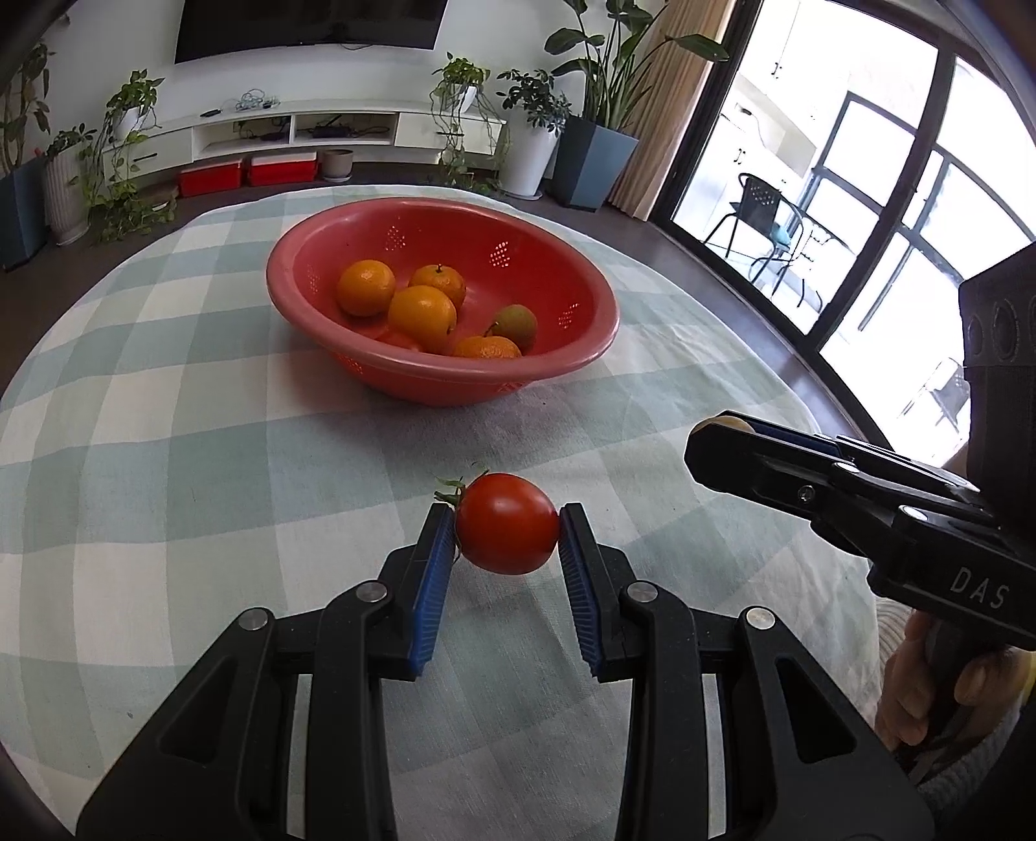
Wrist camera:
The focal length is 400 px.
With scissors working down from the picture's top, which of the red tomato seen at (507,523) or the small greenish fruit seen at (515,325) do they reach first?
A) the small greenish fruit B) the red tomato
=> A
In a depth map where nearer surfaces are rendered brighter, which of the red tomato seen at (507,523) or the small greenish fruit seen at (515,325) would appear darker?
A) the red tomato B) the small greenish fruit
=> B
